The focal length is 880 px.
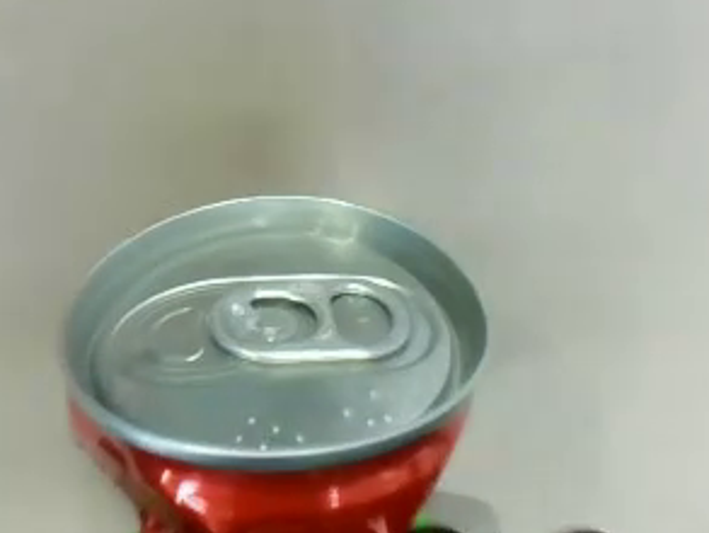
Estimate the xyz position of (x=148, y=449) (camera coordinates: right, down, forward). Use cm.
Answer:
(-2.5, 2.3, 10.4)

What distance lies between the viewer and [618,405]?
0.635 feet

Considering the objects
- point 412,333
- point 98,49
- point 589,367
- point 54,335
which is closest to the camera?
point 412,333

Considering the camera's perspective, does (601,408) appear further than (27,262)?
Yes

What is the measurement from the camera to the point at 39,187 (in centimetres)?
15.3

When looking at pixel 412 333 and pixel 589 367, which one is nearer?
pixel 412 333

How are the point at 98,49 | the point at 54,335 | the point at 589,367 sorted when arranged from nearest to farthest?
the point at 98,49, the point at 54,335, the point at 589,367

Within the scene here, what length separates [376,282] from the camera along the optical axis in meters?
0.125

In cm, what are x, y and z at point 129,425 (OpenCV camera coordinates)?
(-2.8, 2.0, 10.6)

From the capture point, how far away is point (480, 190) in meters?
0.166

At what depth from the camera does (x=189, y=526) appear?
10.6 cm

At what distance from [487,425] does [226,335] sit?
3.59 inches

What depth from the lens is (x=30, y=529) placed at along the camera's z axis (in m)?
0.185

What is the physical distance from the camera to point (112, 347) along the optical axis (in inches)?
4.54

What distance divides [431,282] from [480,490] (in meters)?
0.087

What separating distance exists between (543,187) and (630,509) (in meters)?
0.092

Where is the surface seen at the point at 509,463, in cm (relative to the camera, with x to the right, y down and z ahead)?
(3.6, 4.5, 19.5)

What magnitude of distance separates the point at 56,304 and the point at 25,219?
18 mm

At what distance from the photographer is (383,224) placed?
0.430ft

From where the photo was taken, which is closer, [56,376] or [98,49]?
[98,49]

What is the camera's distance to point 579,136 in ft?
0.539
